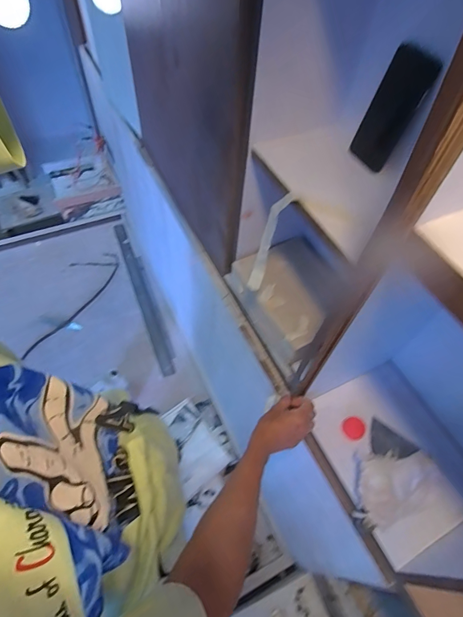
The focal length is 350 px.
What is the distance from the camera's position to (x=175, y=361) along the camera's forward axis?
1.542m

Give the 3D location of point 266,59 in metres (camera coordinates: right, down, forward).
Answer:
(0.061, -0.433, 0.612)

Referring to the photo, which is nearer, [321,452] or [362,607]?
[321,452]

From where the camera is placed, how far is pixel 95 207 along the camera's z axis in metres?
1.952

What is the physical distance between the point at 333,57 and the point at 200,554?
0.776 m

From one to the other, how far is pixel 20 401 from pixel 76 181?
2047 mm

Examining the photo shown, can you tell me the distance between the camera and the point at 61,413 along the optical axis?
304mm

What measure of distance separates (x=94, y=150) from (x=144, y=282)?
2.629 ft

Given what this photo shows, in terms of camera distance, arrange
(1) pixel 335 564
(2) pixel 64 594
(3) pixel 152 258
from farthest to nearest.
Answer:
(3) pixel 152 258
(1) pixel 335 564
(2) pixel 64 594

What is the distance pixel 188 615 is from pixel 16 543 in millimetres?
196

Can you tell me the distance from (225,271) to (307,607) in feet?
3.086

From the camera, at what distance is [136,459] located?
1.348ft

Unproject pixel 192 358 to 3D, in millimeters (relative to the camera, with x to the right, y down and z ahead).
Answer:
(-171, 218, 1543)

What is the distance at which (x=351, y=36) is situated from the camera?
0.586 meters

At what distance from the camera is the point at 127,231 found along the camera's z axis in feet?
6.688

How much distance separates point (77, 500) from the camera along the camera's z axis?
0.916 ft

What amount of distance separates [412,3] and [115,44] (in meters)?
1.485

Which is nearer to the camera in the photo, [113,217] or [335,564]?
[335,564]

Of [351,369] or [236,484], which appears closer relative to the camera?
[236,484]

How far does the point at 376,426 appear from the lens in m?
0.708

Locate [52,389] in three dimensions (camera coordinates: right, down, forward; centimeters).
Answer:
(-14.4, 6.5, 28.2)

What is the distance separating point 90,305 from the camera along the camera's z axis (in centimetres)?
167.2

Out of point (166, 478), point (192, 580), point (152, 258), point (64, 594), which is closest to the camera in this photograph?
point (64, 594)
